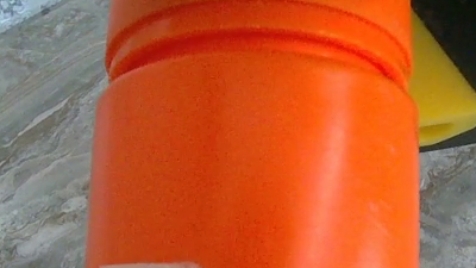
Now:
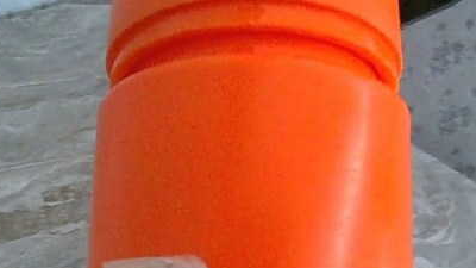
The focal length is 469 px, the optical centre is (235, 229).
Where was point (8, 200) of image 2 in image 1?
hidden
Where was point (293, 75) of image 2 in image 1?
moved
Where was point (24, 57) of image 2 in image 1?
hidden
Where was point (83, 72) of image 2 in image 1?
hidden
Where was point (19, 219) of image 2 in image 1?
hidden
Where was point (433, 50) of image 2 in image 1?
out of view
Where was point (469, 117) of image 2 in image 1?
out of view
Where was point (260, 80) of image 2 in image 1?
moved
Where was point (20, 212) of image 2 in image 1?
hidden
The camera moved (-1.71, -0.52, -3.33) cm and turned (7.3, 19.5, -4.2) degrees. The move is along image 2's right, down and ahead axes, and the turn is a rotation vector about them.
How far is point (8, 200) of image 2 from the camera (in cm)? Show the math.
Match in image 1: hidden, so can't triangulate
Depth by eye ≈ 33.8 cm
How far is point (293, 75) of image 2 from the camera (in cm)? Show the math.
Match in image 1: it moved, so can't triangulate
Depth by eye ≈ 5.6 cm
